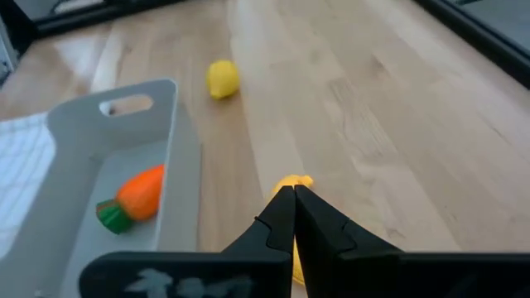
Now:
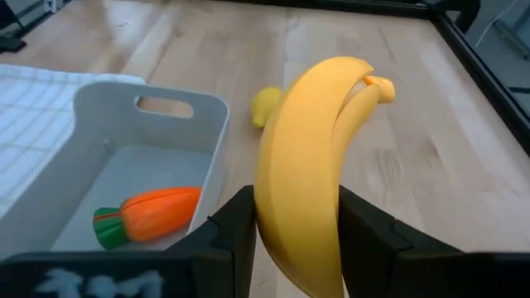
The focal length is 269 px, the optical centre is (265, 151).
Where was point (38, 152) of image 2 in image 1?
[35, 183]
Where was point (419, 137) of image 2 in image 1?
[364, 59]
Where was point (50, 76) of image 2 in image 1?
[26, 122]
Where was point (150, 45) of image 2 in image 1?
[106, 67]
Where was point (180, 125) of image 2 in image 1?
[146, 117]
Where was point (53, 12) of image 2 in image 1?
[12, 71]
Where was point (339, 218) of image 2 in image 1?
on the gripper
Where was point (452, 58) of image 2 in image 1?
out of view
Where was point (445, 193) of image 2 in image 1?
[396, 95]
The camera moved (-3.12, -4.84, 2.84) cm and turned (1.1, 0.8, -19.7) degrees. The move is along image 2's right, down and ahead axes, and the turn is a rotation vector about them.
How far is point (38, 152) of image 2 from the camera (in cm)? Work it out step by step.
In image 1: (35, 183)
Lens distortion: small
Without the rotation = (35, 183) rotated by (-1.1, -0.8, 19.7) degrees = (30, 107)
Parallax in y = 107 - 152 = -45 px
Pixels from centre = 107 - 151 = -44 px
Depth = (focal length · move down - pixels from centre · move ahead) / parallax = (269 · (-4.84) - (-44) · 2.84) / (-45) = (-1301.96 - (-124.96)) / (-45) = -1177 / (-45) = 26.2 cm
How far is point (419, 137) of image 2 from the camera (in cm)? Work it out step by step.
In image 1: (364, 59)
Lens distortion: small
Without the rotation = (364, 59) rotated by (-1.1, -0.8, 19.7) degrees = (383, 103)
Parallax in x = 383 - 419 = -36 px
Pixels from centre = 383 - 265 = 118 px
Depth = (focal length · move right - pixels from centre · move ahead) / parallax = (269 · (-3.12) - 118 · 2.84) / (-36) = (-839.28 - 335.12) / (-36) = -1174.4 / (-36) = 32.6 cm
